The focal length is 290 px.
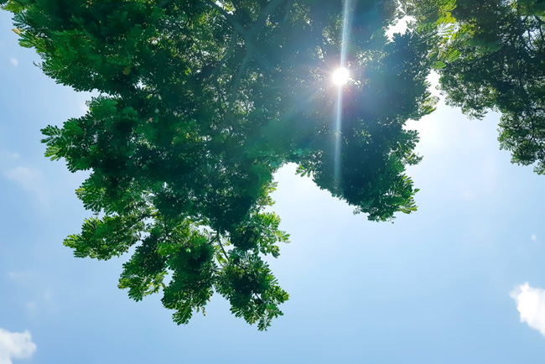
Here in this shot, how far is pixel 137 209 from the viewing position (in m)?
11.0

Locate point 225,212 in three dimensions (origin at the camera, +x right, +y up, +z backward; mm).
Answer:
(-1645, -1062, -10219)

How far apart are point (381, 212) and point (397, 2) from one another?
6.98 m

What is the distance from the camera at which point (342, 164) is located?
30.7ft

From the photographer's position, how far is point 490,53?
48.9 ft

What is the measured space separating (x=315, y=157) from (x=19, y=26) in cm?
971

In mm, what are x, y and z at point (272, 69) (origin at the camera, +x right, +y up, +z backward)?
(-15, 4065, -10609)

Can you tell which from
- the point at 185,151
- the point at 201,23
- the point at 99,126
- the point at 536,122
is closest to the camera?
the point at 99,126

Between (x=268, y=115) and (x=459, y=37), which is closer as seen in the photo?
(x=268, y=115)

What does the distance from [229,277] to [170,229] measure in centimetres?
284

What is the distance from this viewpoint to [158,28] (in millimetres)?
10820

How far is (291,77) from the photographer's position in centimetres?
1062

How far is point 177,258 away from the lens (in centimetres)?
987

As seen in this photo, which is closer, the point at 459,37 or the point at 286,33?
the point at 286,33

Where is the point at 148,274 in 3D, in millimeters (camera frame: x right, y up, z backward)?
(-4336, -3248, -10320)

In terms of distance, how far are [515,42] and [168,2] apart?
16247 millimetres

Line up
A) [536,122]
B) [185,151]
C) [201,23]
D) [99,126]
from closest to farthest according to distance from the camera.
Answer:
[99,126] → [185,151] → [201,23] → [536,122]

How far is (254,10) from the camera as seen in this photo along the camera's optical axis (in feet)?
38.0

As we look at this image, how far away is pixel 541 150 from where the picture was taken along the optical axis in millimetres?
14844

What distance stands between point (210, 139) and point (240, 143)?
4.94 ft

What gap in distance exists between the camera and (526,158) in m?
15.1

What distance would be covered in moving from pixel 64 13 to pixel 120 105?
105 inches

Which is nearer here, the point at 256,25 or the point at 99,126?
the point at 99,126
